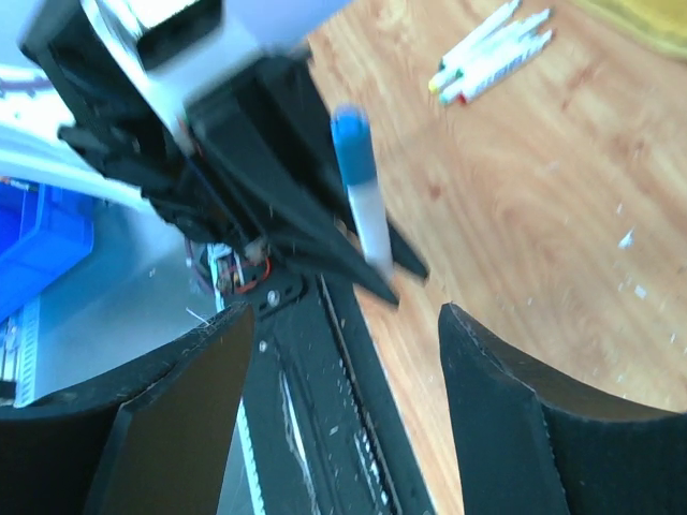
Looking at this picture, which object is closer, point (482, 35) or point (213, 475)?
point (213, 475)

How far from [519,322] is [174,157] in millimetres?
288

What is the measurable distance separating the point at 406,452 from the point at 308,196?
0.26 metres

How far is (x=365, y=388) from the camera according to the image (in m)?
0.42

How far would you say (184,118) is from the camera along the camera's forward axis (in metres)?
0.21

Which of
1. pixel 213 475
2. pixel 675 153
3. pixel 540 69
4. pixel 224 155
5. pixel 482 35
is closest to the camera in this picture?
pixel 213 475

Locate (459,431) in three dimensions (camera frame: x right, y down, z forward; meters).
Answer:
(0.030, 0.045, 0.117)

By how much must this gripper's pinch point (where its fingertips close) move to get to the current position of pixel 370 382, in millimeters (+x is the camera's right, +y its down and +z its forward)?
(24, 94, 266)

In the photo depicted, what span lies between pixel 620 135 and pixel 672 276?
12.9 cm

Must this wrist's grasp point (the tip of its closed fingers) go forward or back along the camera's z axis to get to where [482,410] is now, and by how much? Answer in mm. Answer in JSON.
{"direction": "back", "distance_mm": 54}

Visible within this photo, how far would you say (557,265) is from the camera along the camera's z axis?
366mm

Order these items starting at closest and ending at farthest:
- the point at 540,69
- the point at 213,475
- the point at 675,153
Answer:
the point at 213,475 < the point at 675,153 < the point at 540,69

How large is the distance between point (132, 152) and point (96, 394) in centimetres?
27.0

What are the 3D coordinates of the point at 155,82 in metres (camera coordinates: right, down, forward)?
(-0.081, -0.076, 0.201)

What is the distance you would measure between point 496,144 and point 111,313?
53.6 cm

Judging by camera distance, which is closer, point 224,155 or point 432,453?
point 224,155

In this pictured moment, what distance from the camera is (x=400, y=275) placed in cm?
43.5

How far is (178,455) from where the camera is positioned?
0.09 m

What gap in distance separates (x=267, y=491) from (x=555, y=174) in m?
0.38

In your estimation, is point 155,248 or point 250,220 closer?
point 250,220

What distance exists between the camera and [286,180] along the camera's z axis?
21.4 cm

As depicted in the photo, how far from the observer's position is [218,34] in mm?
208

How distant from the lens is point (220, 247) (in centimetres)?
57.3

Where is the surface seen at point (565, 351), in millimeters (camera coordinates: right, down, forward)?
(167, 71, 341)

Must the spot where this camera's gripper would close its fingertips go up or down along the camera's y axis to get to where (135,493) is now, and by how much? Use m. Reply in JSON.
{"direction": "down", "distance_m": 0.019}

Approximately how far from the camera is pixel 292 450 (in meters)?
0.42

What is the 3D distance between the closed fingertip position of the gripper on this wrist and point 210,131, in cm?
10.6
